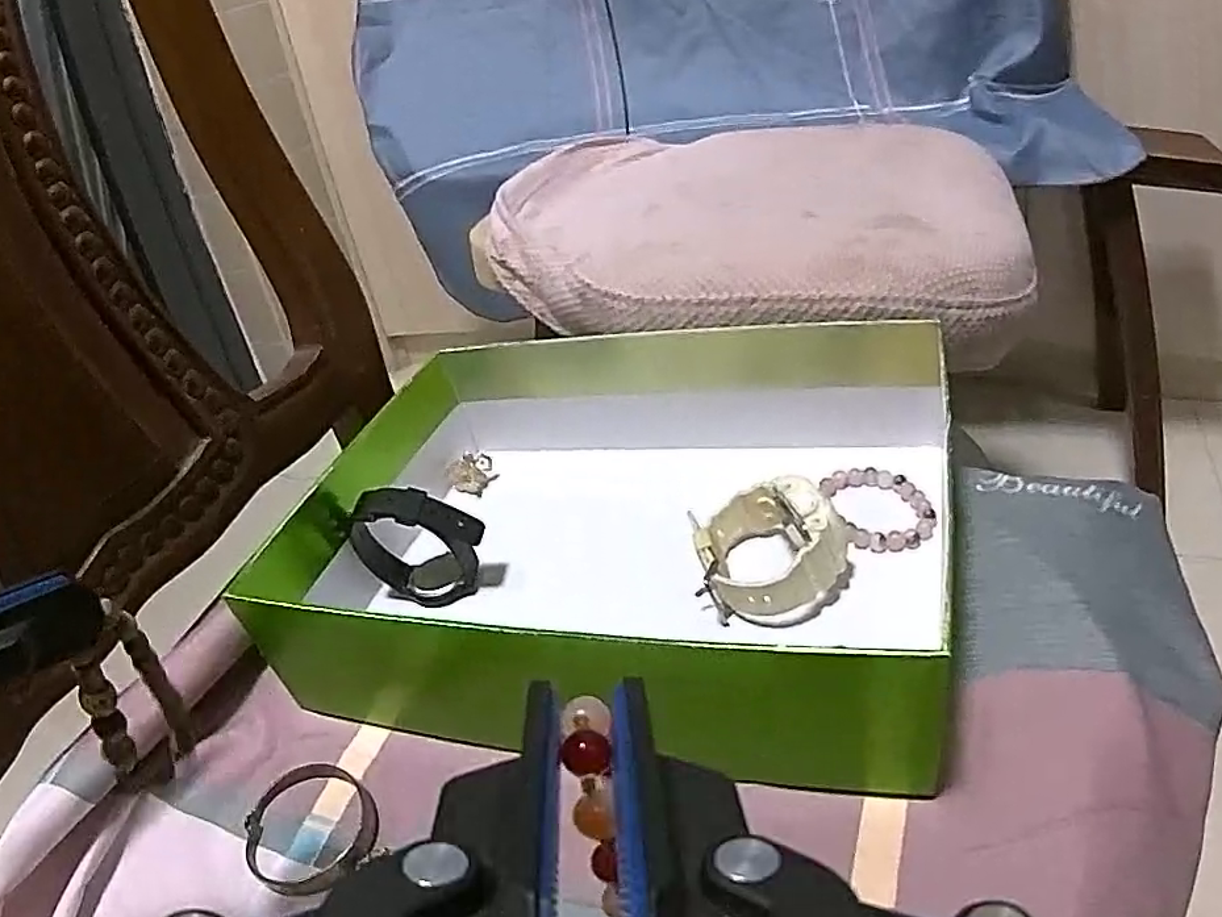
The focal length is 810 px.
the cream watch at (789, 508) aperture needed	6.1 cm
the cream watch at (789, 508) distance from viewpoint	32.8 cm
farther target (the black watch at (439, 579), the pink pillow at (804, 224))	the pink pillow
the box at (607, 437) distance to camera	44.5 cm
